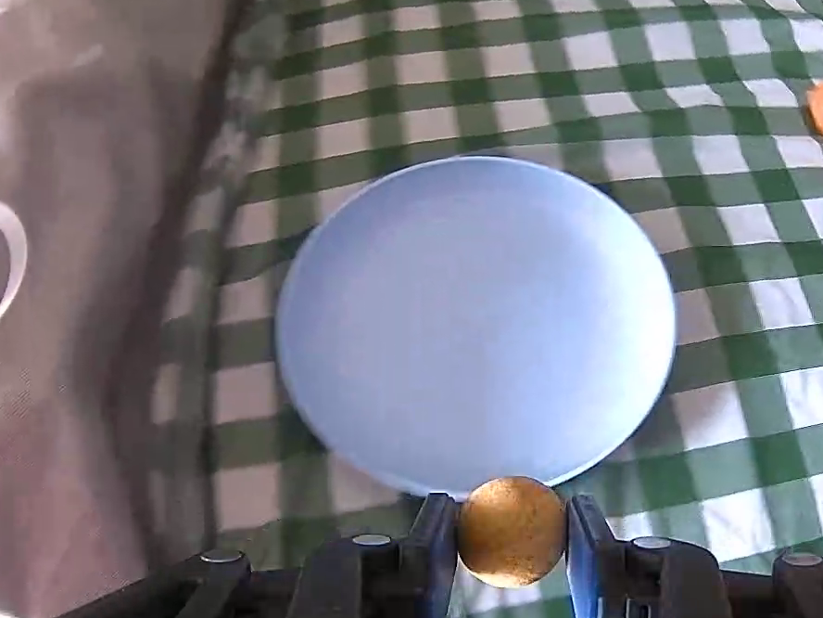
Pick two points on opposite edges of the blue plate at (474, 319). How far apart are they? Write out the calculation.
True span ≈ 19.9 cm
Edge pixels: (276, 346), (673, 302)
Span in the image = √((673 − 276)² + (346 − 302)²) = 399 px
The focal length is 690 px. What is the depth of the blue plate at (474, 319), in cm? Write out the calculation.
Depth = focal length × true span ÷ span in the image = 690 × 19.9 ÷ 399 = 34.4 cm
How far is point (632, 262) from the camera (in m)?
0.36
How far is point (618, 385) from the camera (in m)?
0.33
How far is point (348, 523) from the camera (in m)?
0.31
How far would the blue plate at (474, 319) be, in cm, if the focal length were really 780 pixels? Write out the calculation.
Depth = focal length × true span ÷ span in the image = 780 × 19.9 ÷ 399 = 38.9 cm
